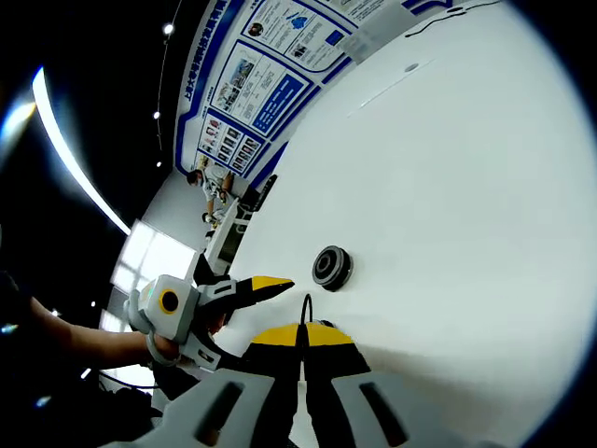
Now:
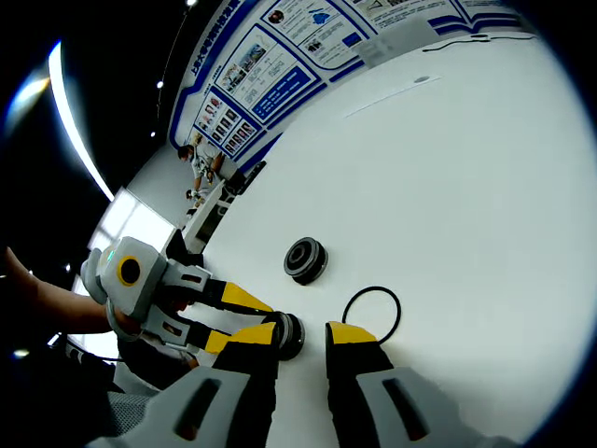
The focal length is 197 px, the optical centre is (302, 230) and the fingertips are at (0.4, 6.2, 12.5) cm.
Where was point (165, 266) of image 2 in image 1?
[198, 295]
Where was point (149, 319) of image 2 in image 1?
[187, 345]
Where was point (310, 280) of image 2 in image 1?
[339, 286]
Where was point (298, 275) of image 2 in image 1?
[328, 283]
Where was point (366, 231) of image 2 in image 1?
[385, 233]
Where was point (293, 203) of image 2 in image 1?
[311, 213]
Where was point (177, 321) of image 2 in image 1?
[210, 350]
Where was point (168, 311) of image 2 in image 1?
[203, 339]
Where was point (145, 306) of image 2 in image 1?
[186, 330]
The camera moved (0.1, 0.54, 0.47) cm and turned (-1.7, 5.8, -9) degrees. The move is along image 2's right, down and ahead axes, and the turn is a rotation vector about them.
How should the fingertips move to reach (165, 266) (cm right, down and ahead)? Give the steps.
Same point in image 1: (198, 295)
Lens distortion: too large to triangulate
Estimated depth ≈ 17.3 cm
Right of the camera ≈ -14.7 cm
Down from the camera ≈ 3.9 cm
Offset = (right, down, depth) - fingertips = (-14.7, 3.9, 17.3) - (0.4, 6.2, 12.5) = (-15.1, -2.3, 4.8) cm
Would closing now pinch that exact spot? no
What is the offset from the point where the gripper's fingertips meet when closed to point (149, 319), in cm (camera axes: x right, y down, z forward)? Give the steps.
Same point in image 1: (187, 345)
Lens distortion: too large to triangulate
Estimated depth ≈ 13.6 cm
Right of the camera ≈ -15.1 cm
Down from the camera ≈ 8.9 cm
Offset = (right, down, depth) - fingertips = (-15.1, 8.9, 13.6) - (0.4, 6.2, 12.5) = (-15.5, 2.7, 1.1) cm
Would closing now pinch that exact spot? no
